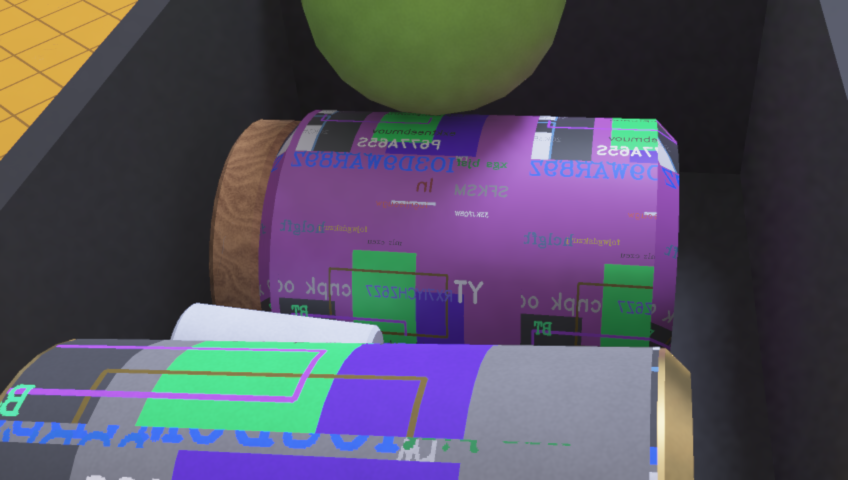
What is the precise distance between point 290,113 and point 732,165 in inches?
7.04

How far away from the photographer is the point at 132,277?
26.9 centimetres

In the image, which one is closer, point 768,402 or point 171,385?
point 171,385

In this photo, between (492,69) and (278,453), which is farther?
(492,69)

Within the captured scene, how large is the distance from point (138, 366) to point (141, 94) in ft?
0.39

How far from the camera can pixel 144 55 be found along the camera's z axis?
269mm

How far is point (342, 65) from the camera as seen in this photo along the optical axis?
10.48 inches

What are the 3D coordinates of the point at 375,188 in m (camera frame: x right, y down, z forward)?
(-0.013, -0.014, 0.263)

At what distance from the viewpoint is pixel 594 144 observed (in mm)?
263

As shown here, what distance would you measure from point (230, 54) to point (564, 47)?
125 millimetres

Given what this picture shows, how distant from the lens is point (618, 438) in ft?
0.46

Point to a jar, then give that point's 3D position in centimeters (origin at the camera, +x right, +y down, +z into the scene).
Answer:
(454, 227), at (0.8, -0.3, 25.6)

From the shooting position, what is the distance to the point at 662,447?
0.14 meters

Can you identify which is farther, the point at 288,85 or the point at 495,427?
the point at 288,85

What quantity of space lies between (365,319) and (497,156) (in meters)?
0.06

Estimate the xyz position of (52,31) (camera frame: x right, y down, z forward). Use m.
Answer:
(-0.209, -0.117, 0.542)

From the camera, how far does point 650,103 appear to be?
373 millimetres

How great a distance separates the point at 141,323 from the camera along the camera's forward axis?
27.5cm
